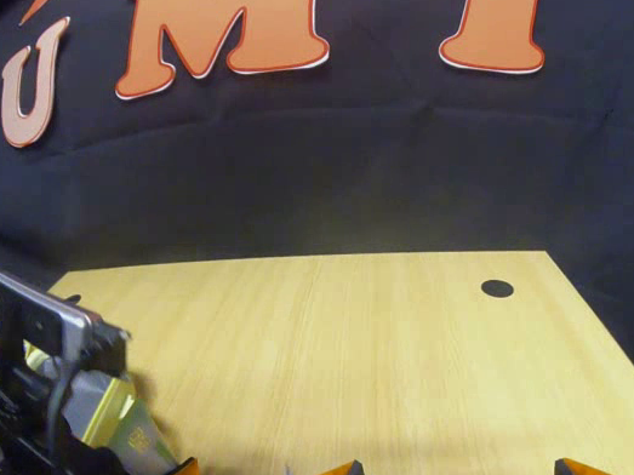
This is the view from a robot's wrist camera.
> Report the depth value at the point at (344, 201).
0.660 meters
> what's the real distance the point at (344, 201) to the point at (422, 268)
0.183 meters
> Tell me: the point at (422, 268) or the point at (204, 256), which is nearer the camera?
the point at (422, 268)
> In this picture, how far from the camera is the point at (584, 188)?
0.574 meters
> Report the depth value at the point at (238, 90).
0.572 meters
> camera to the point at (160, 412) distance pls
0.404 meters
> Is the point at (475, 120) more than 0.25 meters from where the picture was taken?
yes
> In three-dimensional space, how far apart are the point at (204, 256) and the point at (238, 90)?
0.358 meters
